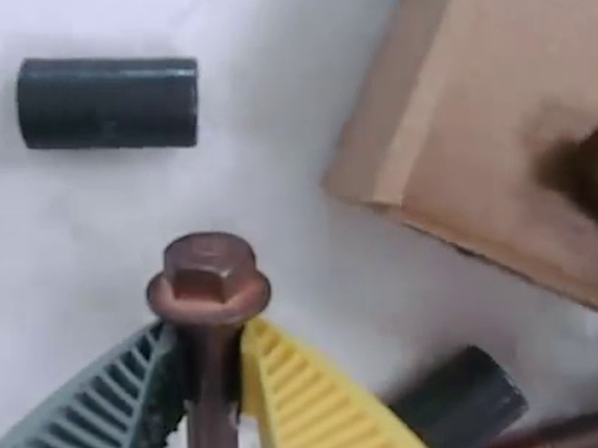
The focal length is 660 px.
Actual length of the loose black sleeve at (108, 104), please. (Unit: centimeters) Approx. 3.5 centimeters.
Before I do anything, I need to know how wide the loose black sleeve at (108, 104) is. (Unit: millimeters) Approx. 18 millimeters.
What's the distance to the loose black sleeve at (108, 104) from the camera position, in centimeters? Approx. 13.0 centimeters.
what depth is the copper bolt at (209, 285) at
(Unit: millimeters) Approx. 113 millimeters.
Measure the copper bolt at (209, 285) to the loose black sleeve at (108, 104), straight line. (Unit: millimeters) Approx. 43 millimeters.
